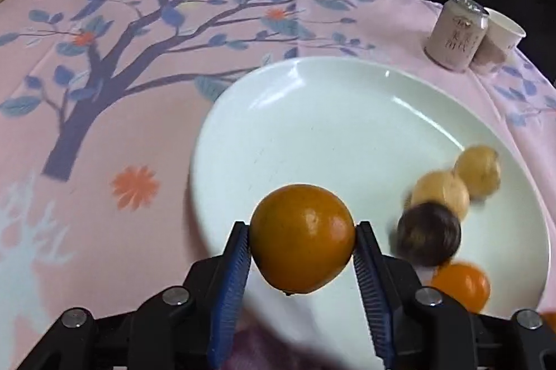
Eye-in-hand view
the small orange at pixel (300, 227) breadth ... 0.035 meters
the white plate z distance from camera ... 0.277 meters
